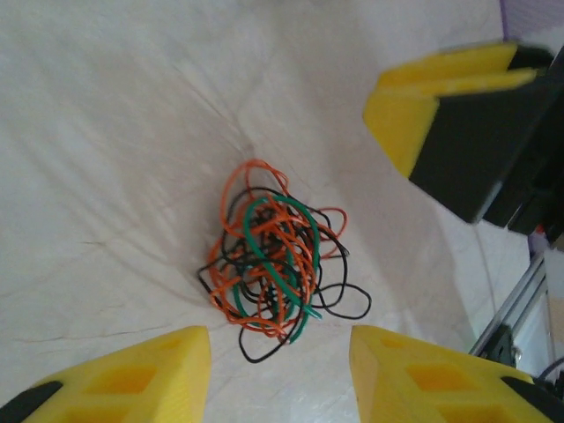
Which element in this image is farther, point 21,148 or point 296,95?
point 296,95

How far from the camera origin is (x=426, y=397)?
59 mm

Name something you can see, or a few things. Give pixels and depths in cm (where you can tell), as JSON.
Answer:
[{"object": "pale table", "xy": [107, 133], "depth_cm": 15.0}, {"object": "cables", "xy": [273, 264]}]

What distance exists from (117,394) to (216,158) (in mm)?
139

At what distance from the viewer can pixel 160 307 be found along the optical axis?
16.5 centimetres

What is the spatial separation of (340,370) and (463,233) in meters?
0.231

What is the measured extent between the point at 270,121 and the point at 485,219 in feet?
0.414

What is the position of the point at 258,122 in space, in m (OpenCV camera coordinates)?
(-0.011, -0.053, 0.203)

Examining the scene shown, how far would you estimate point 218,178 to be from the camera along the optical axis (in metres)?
0.186

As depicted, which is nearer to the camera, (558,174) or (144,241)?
(558,174)

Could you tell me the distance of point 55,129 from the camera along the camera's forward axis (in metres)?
0.138

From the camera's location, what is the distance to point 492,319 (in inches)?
17.12

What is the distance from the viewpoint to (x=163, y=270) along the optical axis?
0.166 meters

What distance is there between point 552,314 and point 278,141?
66.7cm

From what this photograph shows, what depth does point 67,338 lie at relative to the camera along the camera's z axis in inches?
5.50

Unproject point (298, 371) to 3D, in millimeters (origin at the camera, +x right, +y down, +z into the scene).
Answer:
(14, 102, 221)

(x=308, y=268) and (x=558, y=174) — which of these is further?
(x=308, y=268)

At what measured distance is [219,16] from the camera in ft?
0.614
